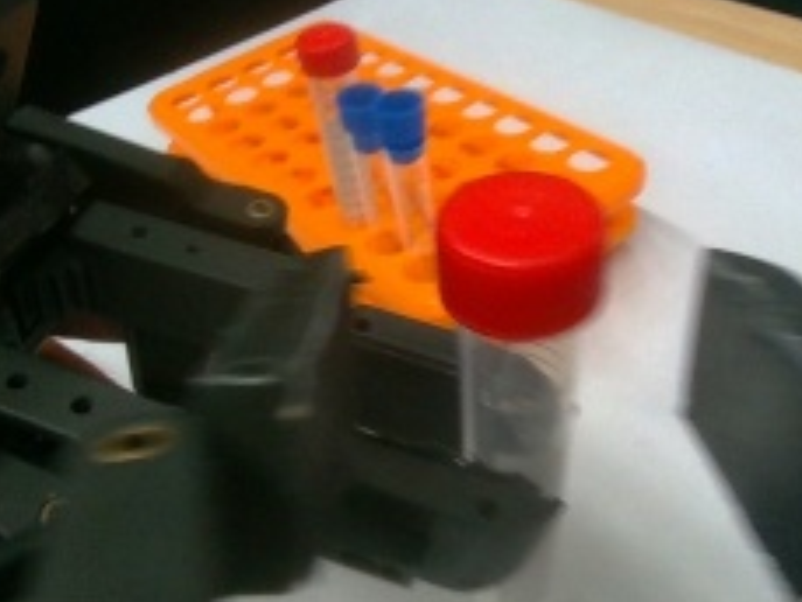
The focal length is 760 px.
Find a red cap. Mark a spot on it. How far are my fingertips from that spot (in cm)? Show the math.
Where the fingertips would meet: pixel (507, 313), depth: about 11.2 cm
Red cap: pixel (523, 218), depth: about 7.2 cm
Forward = object depth - fingertip depth = 7.2 - 11.2 = -4.0 cm
Right of the fingertips: about -0.2 cm
Down from the fingertips: about -1.1 cm
Straight-line distance = sqrt(forward^2 + right^2 + down^2) = sqrt((-4.0)^2 + (-0.2)^2 + (-1.1)^2) = 4.2 cm
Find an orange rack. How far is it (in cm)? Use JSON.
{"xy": [232, 117], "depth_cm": 38.6}
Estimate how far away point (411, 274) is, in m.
0.282
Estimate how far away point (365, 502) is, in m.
0.089
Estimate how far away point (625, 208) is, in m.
0.325
